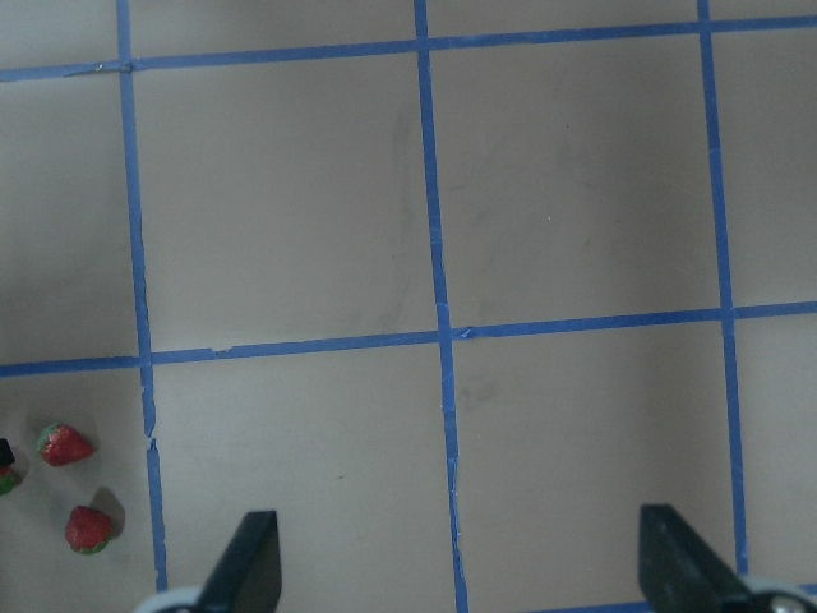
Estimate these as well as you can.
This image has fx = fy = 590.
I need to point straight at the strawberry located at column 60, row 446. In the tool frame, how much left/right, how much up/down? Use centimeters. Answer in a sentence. The alignment correction needed for the strawberry located at column 60, row 446 in the gripper's own frame is 28.5 centimeters left and 7.9 centimeters down.
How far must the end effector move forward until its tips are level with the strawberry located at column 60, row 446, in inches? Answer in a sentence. Measured along the approach axis, the fingertips are short of the strawberry located at column 60, row 446 by 11.3 inches.
